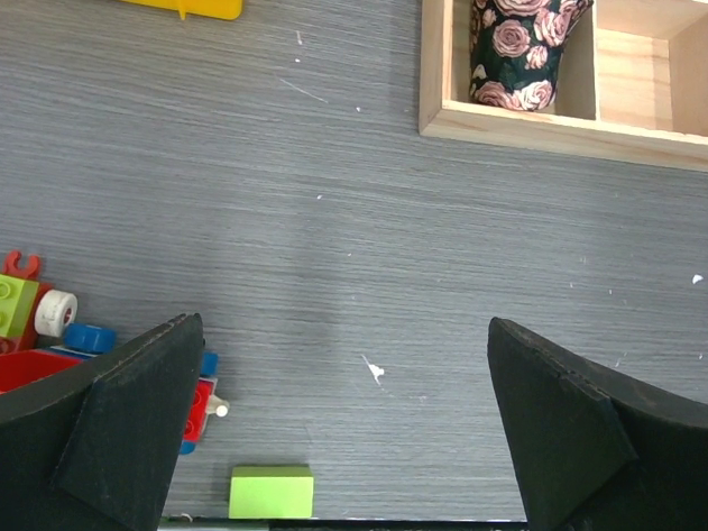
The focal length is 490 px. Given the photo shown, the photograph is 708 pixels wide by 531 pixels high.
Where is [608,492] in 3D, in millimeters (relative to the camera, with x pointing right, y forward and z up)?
(43, 80, -38)

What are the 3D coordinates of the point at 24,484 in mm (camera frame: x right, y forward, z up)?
(-47, 68, -31)

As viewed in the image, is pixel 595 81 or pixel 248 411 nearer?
pixel 248 411

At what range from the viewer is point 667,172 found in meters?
0.400

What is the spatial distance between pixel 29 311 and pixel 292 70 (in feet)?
0.757

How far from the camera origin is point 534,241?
371 millimetres

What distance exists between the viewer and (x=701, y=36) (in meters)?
0.380

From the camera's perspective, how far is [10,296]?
0.258m

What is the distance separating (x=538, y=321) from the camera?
364 millimetres

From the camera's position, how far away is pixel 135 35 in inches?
12.99

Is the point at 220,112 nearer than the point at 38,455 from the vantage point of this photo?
No

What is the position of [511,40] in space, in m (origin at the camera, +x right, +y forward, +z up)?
(0.099, 0.303, 0.141)

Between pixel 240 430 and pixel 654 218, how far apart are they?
0.360m

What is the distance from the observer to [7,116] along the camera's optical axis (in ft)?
1.015

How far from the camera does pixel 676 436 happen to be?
0.208 feet

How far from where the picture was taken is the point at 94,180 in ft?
1.036

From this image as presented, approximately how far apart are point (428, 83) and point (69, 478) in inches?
12.96

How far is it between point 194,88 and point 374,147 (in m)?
0.132

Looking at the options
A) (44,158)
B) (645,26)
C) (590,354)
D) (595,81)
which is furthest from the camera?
(645,26)

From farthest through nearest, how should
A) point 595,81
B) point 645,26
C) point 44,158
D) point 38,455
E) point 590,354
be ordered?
1. point 645,26
2. point 590,354
3. point 595,81
4. point 44,158
5. point 38,455

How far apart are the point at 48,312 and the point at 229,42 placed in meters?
0.215

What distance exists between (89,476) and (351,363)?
256 mm

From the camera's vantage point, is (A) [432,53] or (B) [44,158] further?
(A) [432,53]
